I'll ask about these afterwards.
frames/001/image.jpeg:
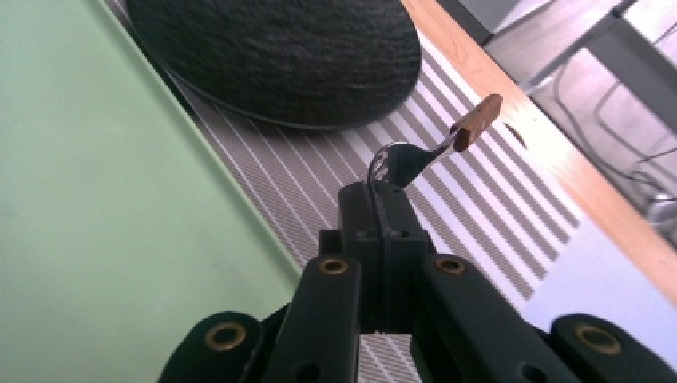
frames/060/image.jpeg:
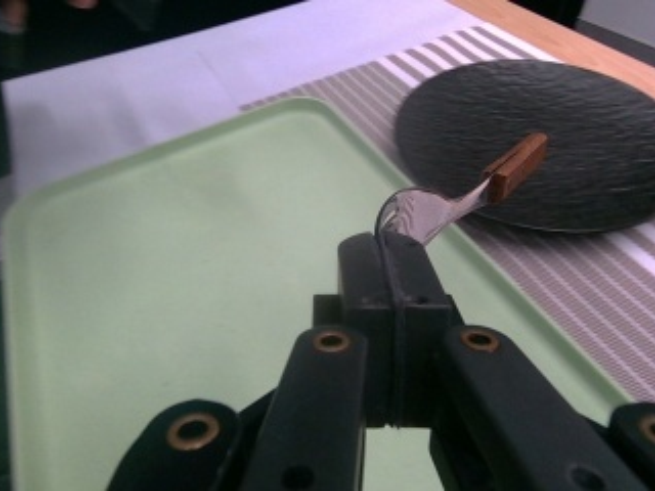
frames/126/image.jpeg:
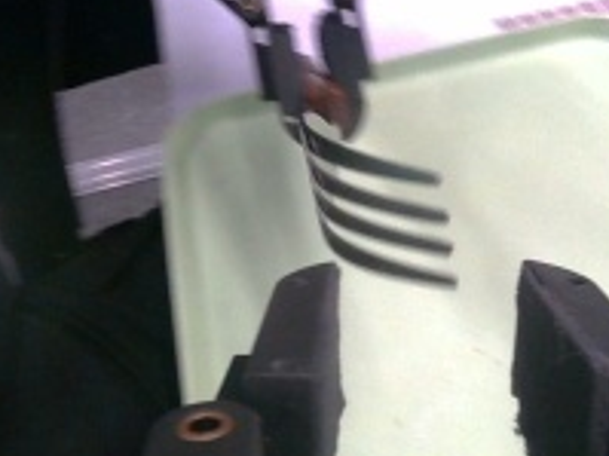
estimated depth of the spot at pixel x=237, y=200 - 326 mm.
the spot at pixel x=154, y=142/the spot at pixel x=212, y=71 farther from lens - The spot at pixel x=154, y=142.
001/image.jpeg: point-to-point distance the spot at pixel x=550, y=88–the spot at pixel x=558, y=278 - 1733 mm.
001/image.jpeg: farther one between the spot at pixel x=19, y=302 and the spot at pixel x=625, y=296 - The spot at pixel x=625, y=296.
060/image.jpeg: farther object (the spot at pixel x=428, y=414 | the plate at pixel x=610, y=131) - The plate at pixel x=610, y=131.
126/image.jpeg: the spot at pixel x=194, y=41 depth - 434 mm.
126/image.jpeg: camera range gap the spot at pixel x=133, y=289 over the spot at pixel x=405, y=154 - 67 mm.
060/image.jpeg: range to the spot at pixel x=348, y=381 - 63 mm.
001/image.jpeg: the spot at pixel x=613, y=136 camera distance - 1655 mm.
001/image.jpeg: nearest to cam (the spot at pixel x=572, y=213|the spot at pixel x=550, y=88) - The spot at pixel x=572, y=213.
